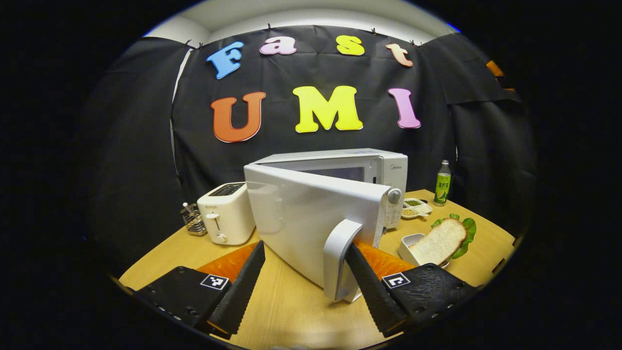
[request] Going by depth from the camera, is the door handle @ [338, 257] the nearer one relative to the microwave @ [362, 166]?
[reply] yes
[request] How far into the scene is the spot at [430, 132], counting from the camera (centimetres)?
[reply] ~72.6 cm
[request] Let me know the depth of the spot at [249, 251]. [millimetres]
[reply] ~113 mm
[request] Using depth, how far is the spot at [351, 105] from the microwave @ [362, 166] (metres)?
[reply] ~0.540 m
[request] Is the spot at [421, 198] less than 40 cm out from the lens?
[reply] no
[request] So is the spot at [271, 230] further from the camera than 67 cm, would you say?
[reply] no
